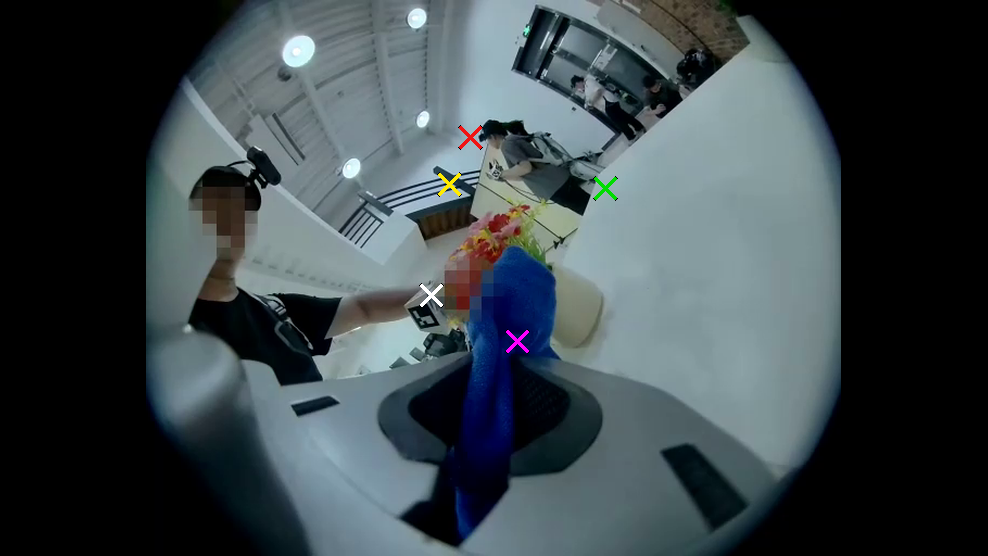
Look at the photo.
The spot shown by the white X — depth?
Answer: The camera is 0.9 feet from the spot shown by the white X.
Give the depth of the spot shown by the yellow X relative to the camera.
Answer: About 11.7 feet from the camera.
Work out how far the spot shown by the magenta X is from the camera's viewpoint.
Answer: Close to 0.3 feet.
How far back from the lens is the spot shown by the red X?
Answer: The depth is 15.8 feet.
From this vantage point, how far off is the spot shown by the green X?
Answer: Close to 1.3 feet.
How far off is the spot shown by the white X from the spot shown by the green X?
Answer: I'd say 1.7 feet.
